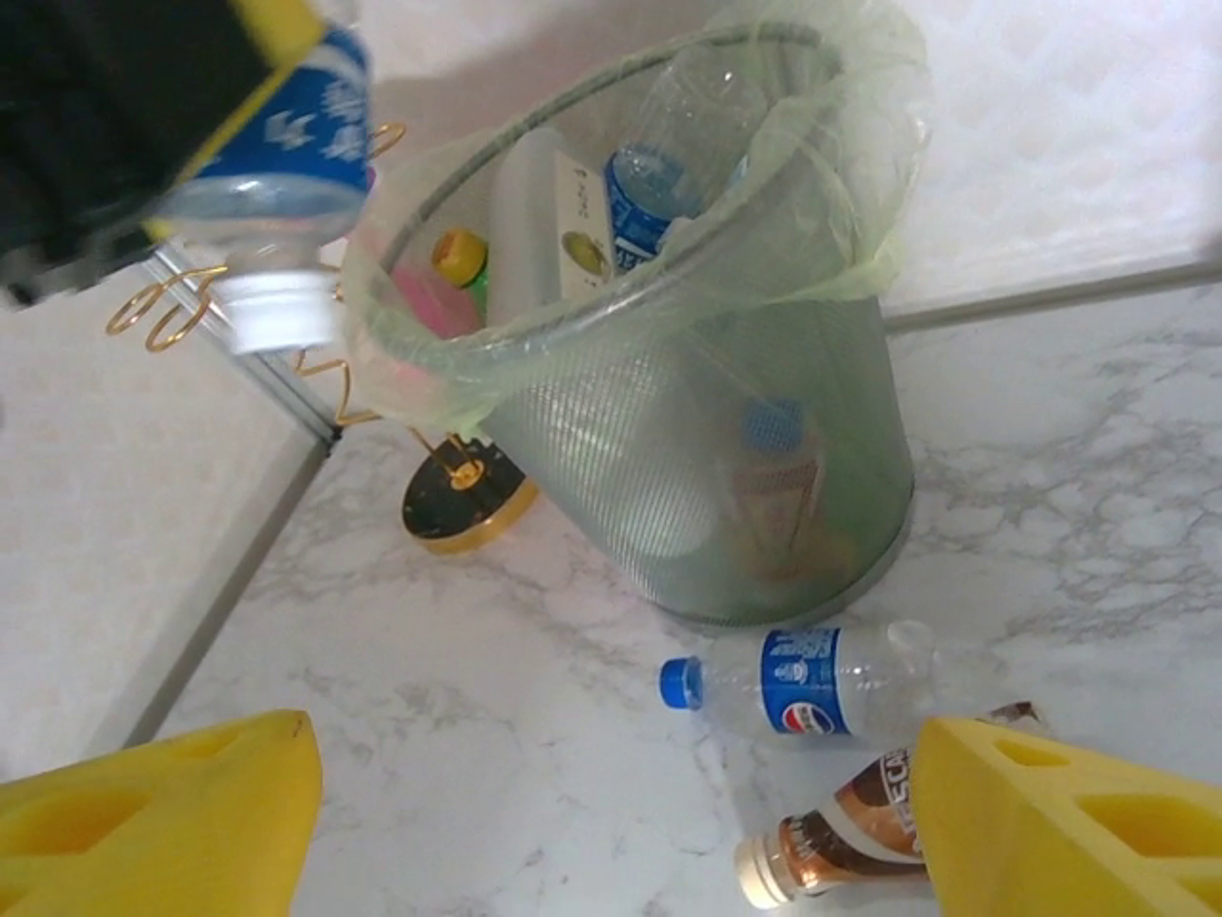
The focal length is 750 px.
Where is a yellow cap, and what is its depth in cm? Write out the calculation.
Location: (461, 253)
Endpoints: (443, 277), (474, 236)
Size in the image = √((474 - 443)² + (277 - 236)²) = 51 px
Real size ≈ 2.9 cm
Distance = focal length · real size / size in the image = 750 · 2.9 / 51 = 42.6 cm
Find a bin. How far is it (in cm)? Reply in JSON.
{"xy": [701, 411], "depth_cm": 33.2}
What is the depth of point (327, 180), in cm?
20.0
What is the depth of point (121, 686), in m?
0.757
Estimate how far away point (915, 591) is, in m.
0.457
